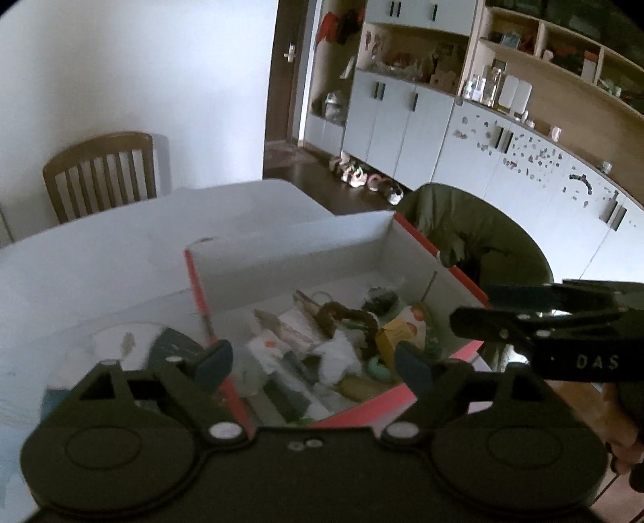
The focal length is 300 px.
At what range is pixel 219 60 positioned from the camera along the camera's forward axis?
0.91 meters

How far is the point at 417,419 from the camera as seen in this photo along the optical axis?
0.06m

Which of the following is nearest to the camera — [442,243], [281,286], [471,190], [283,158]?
[281,286]

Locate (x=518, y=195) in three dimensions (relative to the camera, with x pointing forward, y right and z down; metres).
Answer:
(1.392, 1.157, -0.453)

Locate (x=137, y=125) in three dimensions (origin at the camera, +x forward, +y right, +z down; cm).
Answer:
(89.6, -68.6, -57.2)

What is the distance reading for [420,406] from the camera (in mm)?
70

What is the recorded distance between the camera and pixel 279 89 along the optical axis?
2553mm

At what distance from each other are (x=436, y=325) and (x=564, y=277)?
1.56 metres

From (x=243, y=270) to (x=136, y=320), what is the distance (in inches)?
6.12

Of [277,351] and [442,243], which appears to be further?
[442,243]

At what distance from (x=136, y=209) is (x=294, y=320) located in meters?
0.41

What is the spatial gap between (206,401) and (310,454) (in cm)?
3.4

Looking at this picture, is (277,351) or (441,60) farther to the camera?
(441,60)

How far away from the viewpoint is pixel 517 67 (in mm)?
1263

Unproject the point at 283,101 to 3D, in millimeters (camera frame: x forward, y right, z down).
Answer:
(2666, -337, -1747)

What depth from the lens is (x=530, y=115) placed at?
1.35 meters

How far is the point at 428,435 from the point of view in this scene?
57 mm

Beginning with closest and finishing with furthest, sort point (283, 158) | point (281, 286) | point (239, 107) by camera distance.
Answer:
point (281, 286), point (239, 107), point (283, 158)

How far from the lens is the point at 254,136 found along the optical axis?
48.75 inches

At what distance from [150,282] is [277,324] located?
205mm

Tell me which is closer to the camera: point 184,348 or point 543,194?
point 184,348

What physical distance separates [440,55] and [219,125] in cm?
178.6

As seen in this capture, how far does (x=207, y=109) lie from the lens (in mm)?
1029
